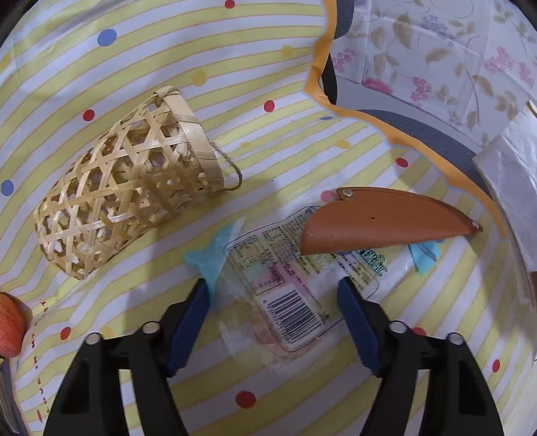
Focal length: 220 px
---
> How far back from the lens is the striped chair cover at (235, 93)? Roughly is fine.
0.18 metres
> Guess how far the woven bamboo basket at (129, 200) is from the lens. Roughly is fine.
0.10 metres
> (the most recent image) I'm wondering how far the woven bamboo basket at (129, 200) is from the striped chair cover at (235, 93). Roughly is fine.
0.14 metres
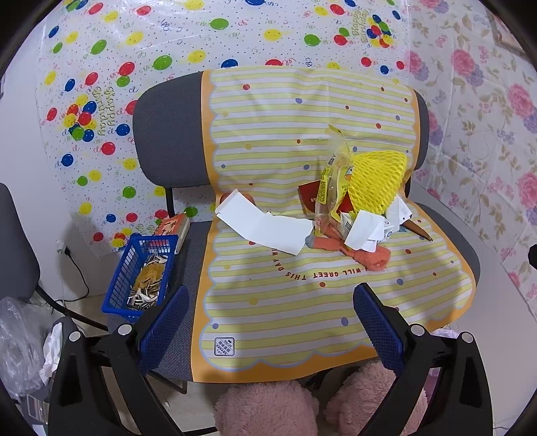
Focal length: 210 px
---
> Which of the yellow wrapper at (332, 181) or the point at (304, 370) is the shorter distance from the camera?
The point at (304, 370)
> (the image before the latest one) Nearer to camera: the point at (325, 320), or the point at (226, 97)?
The point at (325, 320)
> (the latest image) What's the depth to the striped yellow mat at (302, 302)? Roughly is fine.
0.30 metres
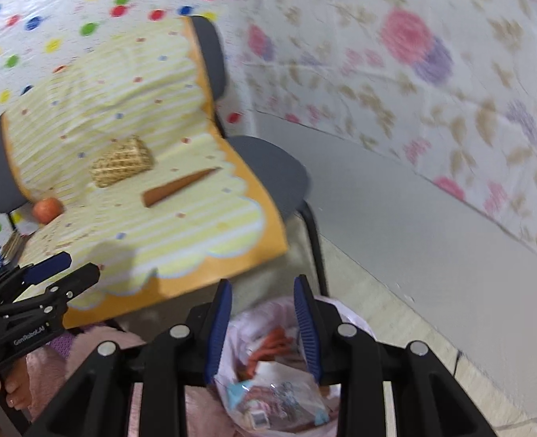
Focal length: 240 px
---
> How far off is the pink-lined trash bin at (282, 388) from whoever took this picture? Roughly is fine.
0.33 metres
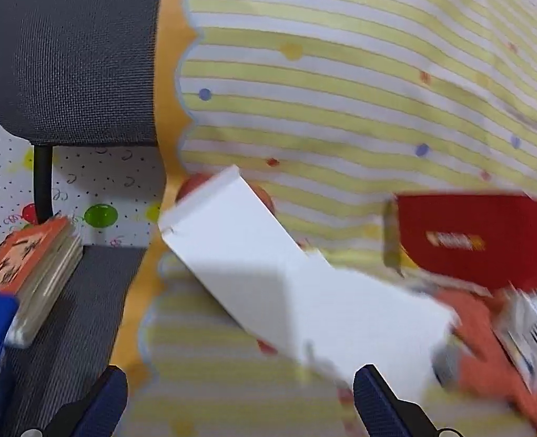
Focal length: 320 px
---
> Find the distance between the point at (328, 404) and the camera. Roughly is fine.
0.15 metres
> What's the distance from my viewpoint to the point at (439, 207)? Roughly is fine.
0.25 metres
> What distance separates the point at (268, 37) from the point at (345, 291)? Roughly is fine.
0.19 metres
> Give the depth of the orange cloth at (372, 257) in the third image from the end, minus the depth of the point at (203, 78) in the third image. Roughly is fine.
-0.17 metres
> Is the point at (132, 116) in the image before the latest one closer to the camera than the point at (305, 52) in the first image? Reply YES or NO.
NO
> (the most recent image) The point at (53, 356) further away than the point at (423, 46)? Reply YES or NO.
NO
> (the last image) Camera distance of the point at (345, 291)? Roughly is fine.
0.22 metres
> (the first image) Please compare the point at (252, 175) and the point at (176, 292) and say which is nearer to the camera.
The point at (176, 292)
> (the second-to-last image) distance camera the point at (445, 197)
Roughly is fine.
0.40 metres
